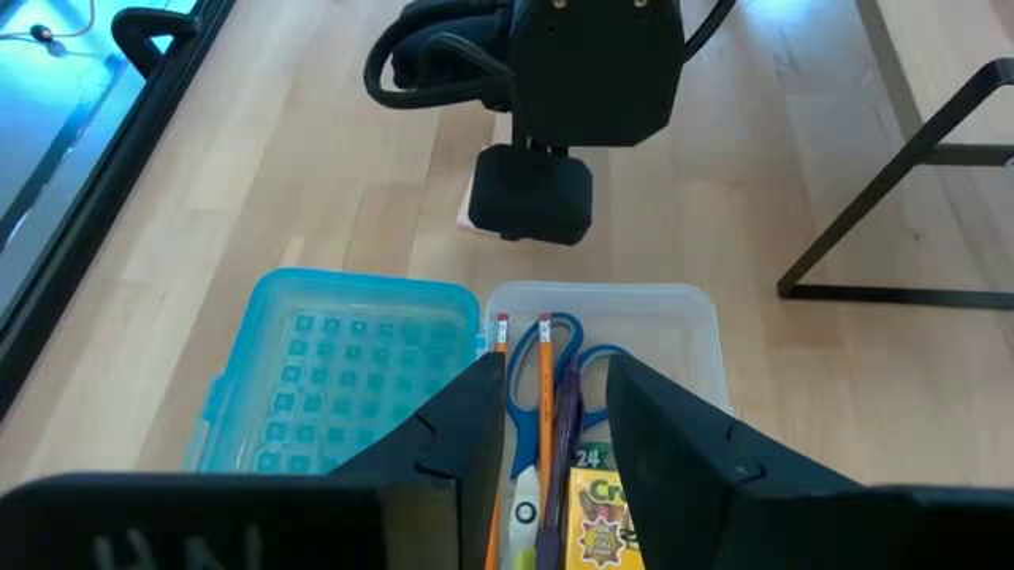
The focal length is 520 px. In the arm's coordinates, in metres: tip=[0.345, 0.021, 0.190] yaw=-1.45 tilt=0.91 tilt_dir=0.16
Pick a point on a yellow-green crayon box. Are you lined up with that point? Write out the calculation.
Yellow-green crayon box: at (604, 547)
Going straight down, the gripper lands at: (551, 513)
Offset right in the image ≈ 0.024 m
Offset up in the image ≈ -0.016 m
Image right, in the arm's axes = (cos(yaw), sin(yaw)) = (cos(-1.45), sin(-1.45)) = (0.121, -0.993)
Image up, in the arm's axes = (-sin(yaw), cos(yaw)) = (0.993, 0.121)
Move = offset right · image right + offset up · image up = 0.024 · (0.121, -0.993) + (-0.016) · (0.993, 0.121) = (-0.013, -0.026) m
New position = tip + move = (0.345, 0.021) + (-0.013, -0.026) = (0.332, -0.005) m
Length of the move = √((-0.013)² + (-0.026)²) = 0.029 m
Lined up (within 0.02 m)? 0.029 ≥ 0.02, so no
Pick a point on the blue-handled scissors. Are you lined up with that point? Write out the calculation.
Blue-handled scissors: at (523, 414)
Going straight down, the gripper lands at: (551, 513)
Offset right in the image ≈ -0.013 m
Offset up in the image ≈ 0.055 m
Image right, in the arm's axes = (cos(yaw), sin(yaw)) = (cos(-1.45), sin(-1.45)) = (0.121, -0.993)
Image up, in the arm's axes = (-sin(yaw), cos(yaw)) = (0.993, 0.121)
Move = offset right · image right + offset up · image up = -0.013 · (0.121, -0.993) + 0.055 · (0.993, 0.121) = (0.053, 0.020) m
New position = tip + move = (0.345, 0.021) + (0.053, 0.020) = (0.398, 0.041) m
Length of the move = √(0.053² + 0.020²) = 0.057 m
Lined up (within 0.02 m)? 0.057 ≥ 0.02, so no
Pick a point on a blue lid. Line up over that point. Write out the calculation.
Blue lid: at (354, 345)
Going straight down, the gripper lands at: (551, 513)
Offset right in the image ≈ -0.119 m
Offset up in the image ≈ 0.100 m
Image right, in the arm's axes = (cos(yaw), sin(yaw)) = (cos(-1.45), sin(-1.45)) = (0.121, -0.993)
Image up, in the arm's axes = (-sin(yaw), cos(yaw)) = (0.993, 0.121)
Move = offset right · image right + offset up · image up = -0.119 · (0.121, -0.993) + 0.100 · (0.993, 0.121) = (0.085, 0.130) m
New position = tip + move = (0.345, 0.021) + (0.085, 0.130) = (0.430, 0.151) m
Length of the move = √(0.085² + 0.130²) = 0.155 m
Lined up before moving (within 0.02 m)? 0.155 ≥ 0.02, so no
